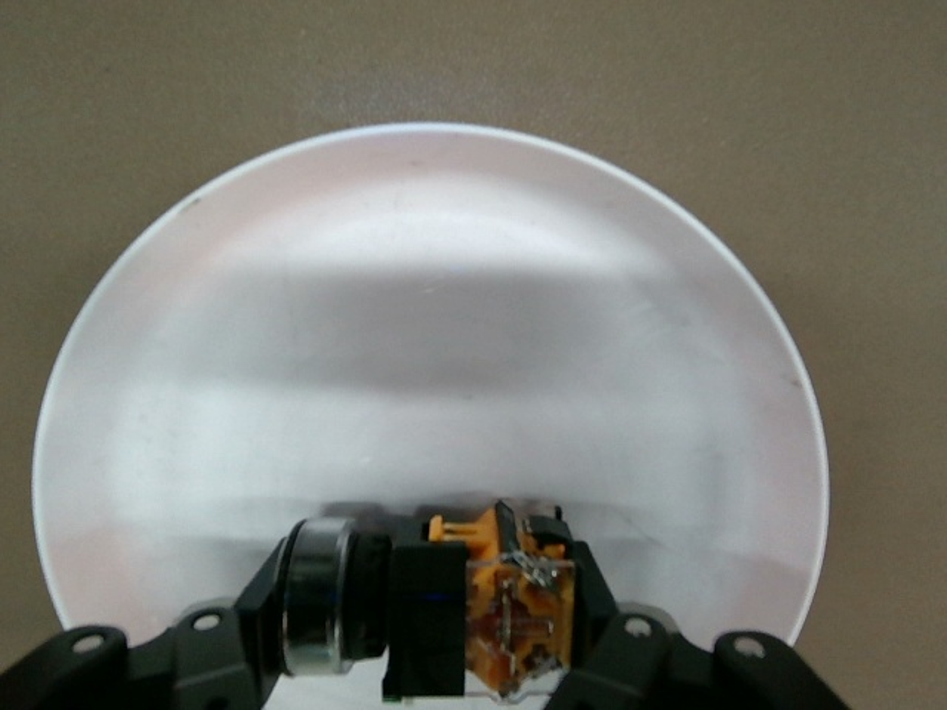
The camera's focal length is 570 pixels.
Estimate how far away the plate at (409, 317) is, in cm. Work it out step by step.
Actual size: about 16.7 cm
Edge pixels: (51, 381), (810, 387)
Size in the image = sqrt((810 - 51)^2 + (387 - 381)^2) = 759 px
Depth = focal length * actual size / size in the image = 570 * 16.7 / 759 = 12.5 cm
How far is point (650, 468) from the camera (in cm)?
14.3
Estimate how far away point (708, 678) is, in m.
0.103
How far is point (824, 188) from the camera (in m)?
0.134
